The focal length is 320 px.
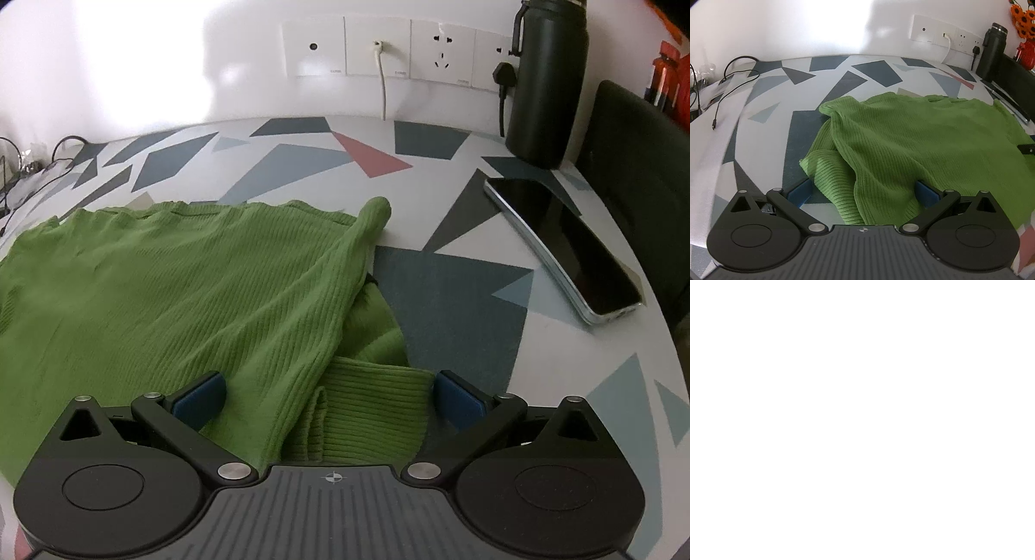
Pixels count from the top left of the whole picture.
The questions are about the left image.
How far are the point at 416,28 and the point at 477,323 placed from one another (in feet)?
1.240

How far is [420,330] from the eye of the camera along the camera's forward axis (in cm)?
17.4

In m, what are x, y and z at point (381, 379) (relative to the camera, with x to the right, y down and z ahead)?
(0.021, 0.033, 0.126)

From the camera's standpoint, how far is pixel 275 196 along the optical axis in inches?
10.64

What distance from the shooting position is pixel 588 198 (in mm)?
266

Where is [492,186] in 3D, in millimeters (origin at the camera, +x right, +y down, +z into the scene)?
(146, -100, 248)

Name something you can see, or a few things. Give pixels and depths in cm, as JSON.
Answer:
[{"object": "dark bottle", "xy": [548, 81], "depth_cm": 23.2}, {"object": "phone", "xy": [565, 245], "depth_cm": 19.5}, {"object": "table", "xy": [453, 297], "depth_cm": 18.7}]

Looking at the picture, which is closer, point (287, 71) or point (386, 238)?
point (386, 238)

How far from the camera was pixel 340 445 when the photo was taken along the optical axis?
0.385 feet

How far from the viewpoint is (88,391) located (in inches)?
5.46

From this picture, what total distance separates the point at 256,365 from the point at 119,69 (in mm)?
602

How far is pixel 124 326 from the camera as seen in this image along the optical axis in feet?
0.586

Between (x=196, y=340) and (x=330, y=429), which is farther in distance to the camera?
(x=196, y=340)

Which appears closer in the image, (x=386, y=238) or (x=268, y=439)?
(x=268, y=439)

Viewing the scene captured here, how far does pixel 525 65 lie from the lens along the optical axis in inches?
9.57

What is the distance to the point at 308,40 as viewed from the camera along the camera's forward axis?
0.328 m

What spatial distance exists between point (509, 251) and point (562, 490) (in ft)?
0.674

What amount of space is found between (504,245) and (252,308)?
0.187 m
